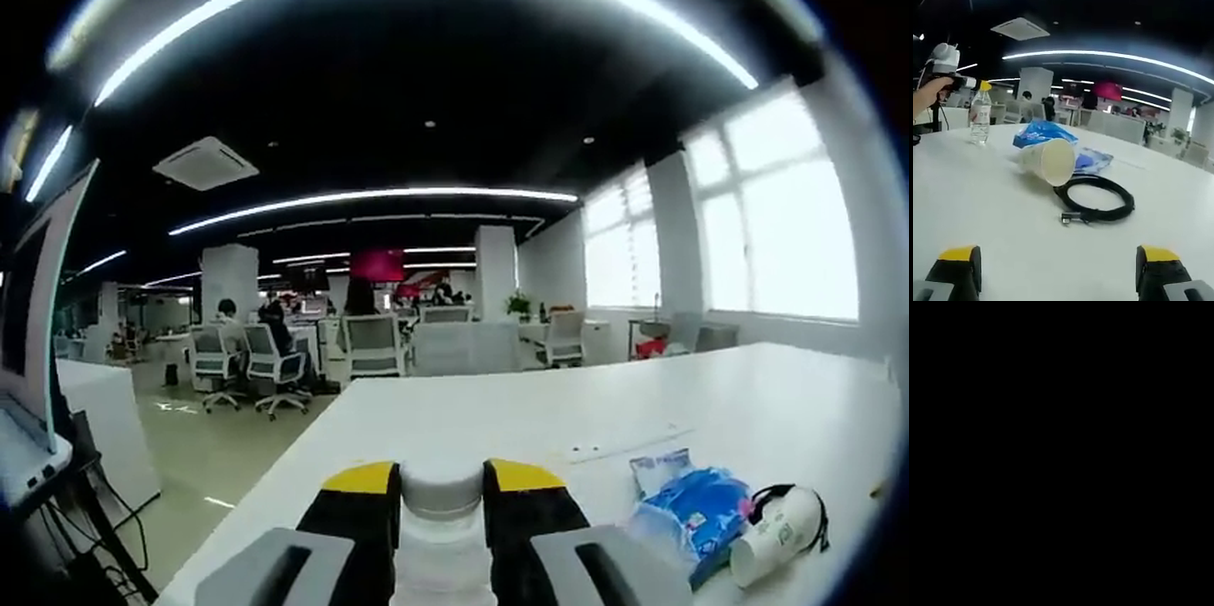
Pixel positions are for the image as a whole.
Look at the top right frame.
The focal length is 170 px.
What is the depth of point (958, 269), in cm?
7.3
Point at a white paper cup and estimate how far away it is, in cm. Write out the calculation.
Pixel: (1049, 160)
Opposite edges: (1037, 177), (1059, 138)
Size in the image = √((1059 − 1037)² + (177 − 138)²) = 45 px
Physical size ≈ 6.9 cm
Distance from the camera = focal length × physical size ÷ size in the image = 170 × 6.9 ÷ 45 = 26.1 cm
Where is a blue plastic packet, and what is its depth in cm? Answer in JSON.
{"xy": [1044, 134], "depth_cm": 38.2}
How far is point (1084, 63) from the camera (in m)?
4.54
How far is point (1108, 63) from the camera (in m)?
4.15
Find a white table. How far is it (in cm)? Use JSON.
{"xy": [1049, 290], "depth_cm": 11.9}
